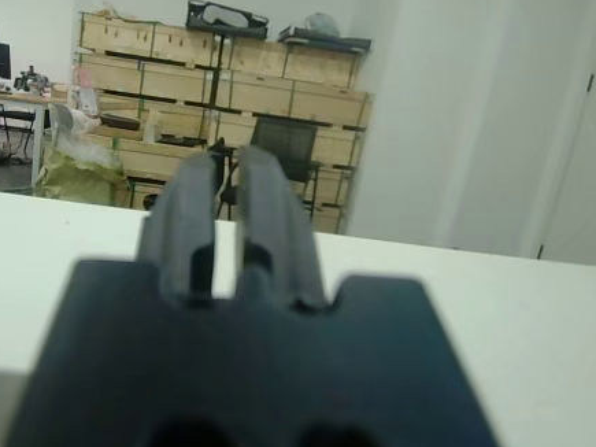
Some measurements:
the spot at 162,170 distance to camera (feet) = 8.8
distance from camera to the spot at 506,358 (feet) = 1.4
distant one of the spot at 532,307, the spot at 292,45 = spot at 292,45
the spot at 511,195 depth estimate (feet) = 8.9
